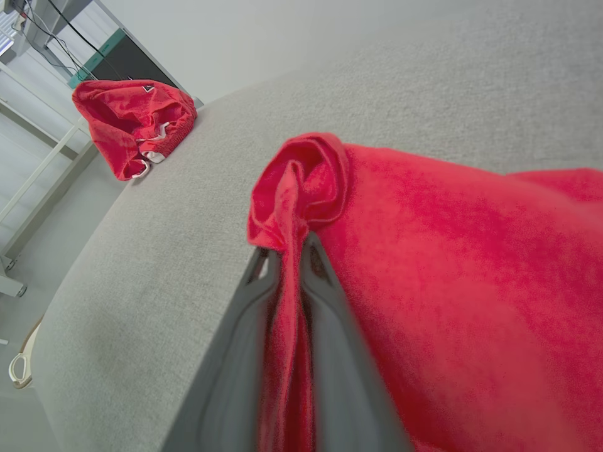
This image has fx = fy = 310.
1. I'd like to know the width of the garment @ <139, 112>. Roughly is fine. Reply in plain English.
15 cm, roughly.
